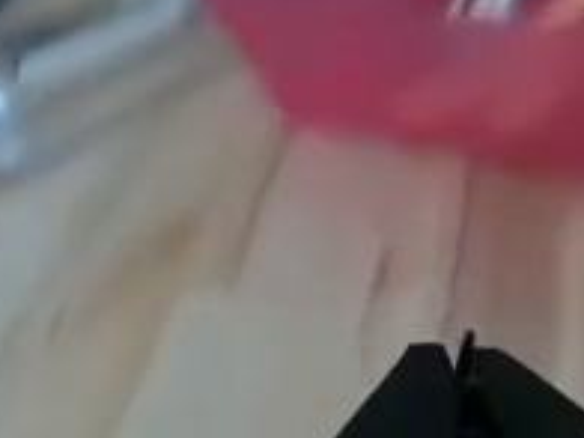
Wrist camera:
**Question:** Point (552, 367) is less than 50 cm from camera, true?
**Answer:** yes

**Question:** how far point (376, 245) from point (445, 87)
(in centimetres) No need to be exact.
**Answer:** Around 6 cm, point to point.

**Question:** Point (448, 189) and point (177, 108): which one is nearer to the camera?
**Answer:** Closer: point (448, 189)

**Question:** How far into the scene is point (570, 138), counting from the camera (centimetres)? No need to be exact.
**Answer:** About 30 cm from the camera.

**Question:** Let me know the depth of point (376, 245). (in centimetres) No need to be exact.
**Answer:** It's 32 cm away.

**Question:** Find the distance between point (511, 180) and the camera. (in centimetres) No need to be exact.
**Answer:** I'd say 32 cm.

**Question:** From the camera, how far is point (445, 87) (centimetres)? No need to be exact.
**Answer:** Roughly 32 cm.

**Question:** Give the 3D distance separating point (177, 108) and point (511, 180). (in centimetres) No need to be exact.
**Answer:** About 17 cm apart.

